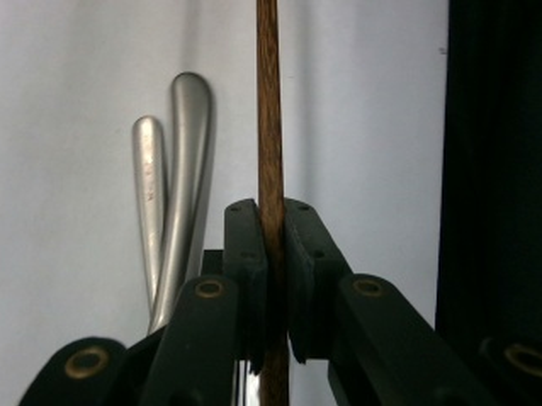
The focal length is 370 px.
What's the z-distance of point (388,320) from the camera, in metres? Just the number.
0.063
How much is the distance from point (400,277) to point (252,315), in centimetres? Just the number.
10.0
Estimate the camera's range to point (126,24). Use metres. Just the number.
0.167
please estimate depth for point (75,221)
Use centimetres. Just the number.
15.4
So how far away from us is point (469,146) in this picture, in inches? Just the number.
7.9
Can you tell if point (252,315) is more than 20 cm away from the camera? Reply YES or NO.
NO
